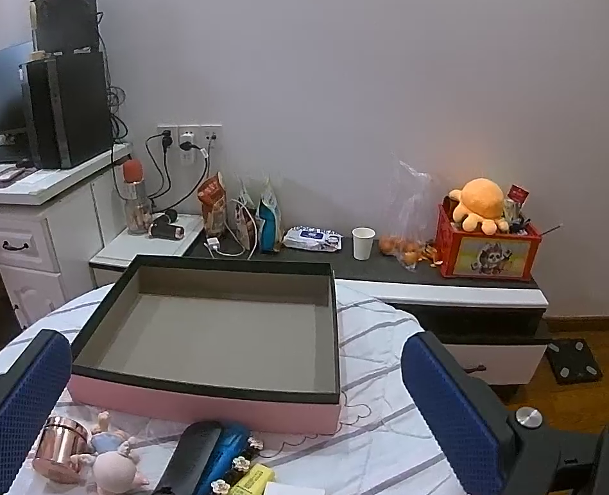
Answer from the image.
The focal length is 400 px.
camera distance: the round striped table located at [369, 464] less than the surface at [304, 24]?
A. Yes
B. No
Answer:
A.
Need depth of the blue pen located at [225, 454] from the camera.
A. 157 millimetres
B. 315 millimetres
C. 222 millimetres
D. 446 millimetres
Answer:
B.
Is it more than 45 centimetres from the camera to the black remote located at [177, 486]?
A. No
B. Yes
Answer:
A.
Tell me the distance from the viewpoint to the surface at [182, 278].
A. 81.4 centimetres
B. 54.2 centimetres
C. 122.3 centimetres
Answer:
B.
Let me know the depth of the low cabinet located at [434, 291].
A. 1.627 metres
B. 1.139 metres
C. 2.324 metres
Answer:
B.
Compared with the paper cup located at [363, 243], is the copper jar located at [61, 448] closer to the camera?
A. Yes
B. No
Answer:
A.
